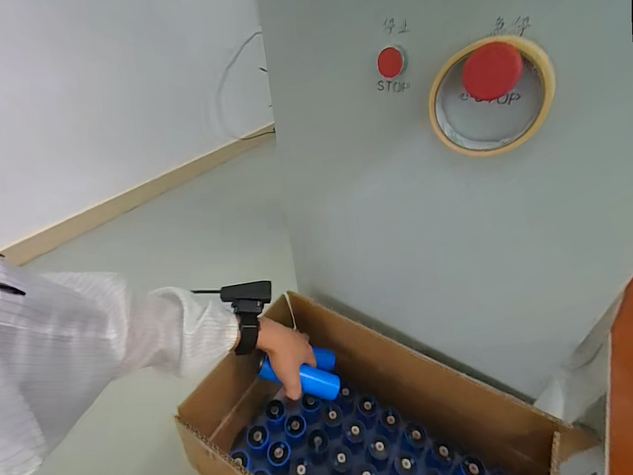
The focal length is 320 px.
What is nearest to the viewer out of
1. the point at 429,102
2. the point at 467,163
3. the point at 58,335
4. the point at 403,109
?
the point at 58,335

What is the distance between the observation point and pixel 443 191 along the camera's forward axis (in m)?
0.546

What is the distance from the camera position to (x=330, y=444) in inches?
23.00

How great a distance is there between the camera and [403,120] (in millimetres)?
376

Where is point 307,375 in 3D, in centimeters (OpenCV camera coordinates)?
(-1.5, 22.0, 50.9)

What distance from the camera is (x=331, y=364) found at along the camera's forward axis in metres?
0.577

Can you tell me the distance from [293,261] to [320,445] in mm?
337

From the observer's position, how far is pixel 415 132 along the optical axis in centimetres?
40.8

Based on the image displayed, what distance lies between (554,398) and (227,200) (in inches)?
21.88

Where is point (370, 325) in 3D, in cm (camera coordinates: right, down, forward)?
(8.9, 14.5, 52.3)

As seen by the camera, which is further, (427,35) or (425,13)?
(427,35)

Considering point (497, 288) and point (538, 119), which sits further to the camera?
point (497, 288)

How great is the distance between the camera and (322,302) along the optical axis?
0.584 m

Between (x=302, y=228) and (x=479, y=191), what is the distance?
0.317m

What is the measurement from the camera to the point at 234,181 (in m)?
0.454

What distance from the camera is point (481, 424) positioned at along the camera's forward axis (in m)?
0.505

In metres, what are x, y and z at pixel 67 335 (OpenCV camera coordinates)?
(-0.187, 0.073, 0.236)

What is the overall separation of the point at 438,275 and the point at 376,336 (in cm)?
26.3

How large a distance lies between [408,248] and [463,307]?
224mm

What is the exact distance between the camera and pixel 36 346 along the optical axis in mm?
209

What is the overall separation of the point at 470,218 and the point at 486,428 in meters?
0.352

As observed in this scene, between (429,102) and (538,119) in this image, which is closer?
(538,119)

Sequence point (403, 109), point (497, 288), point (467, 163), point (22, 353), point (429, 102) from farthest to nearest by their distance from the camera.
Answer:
point (497, 288) > point (467, 163) > point (403, 109) > point (429, 102) > point (22, 353)
